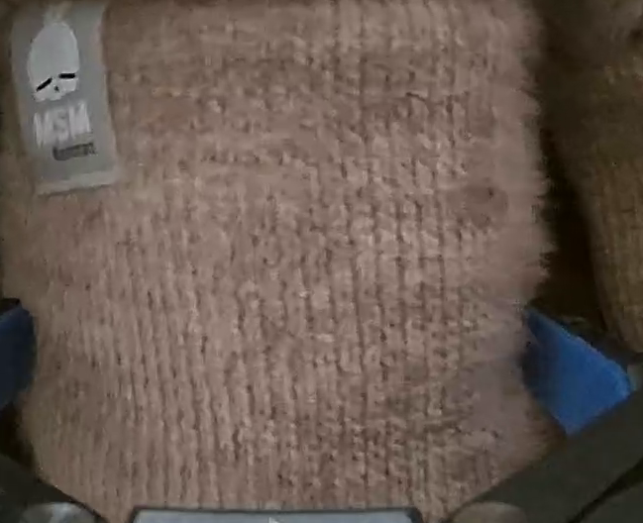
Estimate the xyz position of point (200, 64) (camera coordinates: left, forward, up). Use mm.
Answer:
(19, 115, 31)

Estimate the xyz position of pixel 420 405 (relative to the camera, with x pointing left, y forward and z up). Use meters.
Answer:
(-0.018, 0.129, -0.026)

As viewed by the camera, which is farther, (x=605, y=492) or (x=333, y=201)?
(x=333, y=201)

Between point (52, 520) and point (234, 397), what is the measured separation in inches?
2.39

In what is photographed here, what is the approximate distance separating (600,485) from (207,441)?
7.3cm

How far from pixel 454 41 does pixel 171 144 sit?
4.9cm

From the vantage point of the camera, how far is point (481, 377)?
13.2 centimetres

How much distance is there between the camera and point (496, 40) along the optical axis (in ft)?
0.391

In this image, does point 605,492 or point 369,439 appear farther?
point 369,439

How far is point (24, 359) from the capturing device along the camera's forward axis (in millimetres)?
130

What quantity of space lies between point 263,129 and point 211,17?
0.020 metres

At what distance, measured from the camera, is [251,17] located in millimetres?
112

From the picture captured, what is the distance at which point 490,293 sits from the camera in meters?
0.129

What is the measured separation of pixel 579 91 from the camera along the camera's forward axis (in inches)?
6.14

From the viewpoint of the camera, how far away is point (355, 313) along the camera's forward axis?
12.4 centimetres

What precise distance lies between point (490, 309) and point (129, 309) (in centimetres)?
6.3

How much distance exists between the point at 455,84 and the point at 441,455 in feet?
0.217

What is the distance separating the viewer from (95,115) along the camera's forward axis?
4.70 inches

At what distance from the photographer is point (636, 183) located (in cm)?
15.6

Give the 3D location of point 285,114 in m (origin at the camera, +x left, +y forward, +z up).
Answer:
(0.006, 0.116, 0.023)

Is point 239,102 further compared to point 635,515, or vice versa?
point 239,102
